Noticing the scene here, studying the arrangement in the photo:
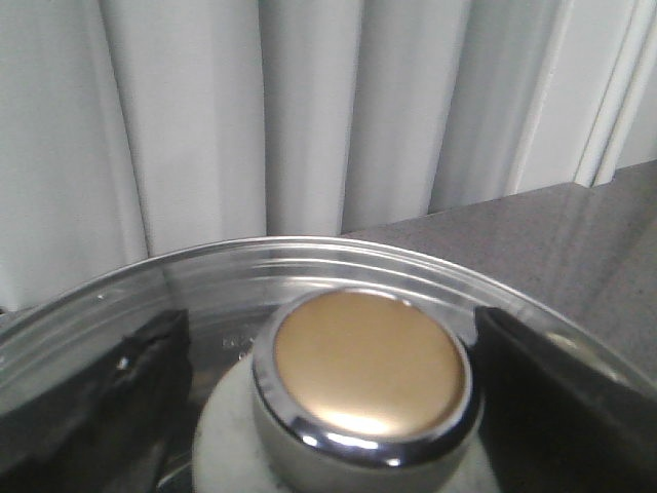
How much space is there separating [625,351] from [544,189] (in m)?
0.307

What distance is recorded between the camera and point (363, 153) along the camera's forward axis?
22.01 inches

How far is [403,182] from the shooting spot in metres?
0.582

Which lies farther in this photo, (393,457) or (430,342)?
(430,342)

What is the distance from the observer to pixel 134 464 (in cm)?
8.6

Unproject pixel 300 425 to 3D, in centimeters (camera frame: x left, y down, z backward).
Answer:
(0.4, 3.1, -7.8)

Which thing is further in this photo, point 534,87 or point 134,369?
point 534,87

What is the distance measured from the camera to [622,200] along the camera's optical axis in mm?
669

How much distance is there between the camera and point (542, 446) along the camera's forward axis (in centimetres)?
8.6

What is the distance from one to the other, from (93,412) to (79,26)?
0.326 meters

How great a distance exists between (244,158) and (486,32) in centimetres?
30.4

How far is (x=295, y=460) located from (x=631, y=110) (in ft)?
2.387

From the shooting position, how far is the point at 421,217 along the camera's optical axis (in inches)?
22.71

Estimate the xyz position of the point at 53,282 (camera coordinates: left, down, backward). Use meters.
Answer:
(0.217, 0.045, -0.402)

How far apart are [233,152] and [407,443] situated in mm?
375

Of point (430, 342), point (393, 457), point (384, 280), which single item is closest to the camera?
point (393, 457)

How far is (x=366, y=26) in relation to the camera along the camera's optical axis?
0.460 m

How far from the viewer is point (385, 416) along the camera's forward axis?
0.080m

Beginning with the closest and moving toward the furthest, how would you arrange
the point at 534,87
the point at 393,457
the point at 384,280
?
the point at 393,457 < the point at 384,280 < the point at 534,87

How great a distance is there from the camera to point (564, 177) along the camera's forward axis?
69.4 centimetres

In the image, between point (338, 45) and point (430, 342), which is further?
point (338, 45)

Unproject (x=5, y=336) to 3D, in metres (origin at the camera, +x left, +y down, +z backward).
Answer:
(0.107, 0.037, -0.170)

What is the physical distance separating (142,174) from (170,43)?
103 mm
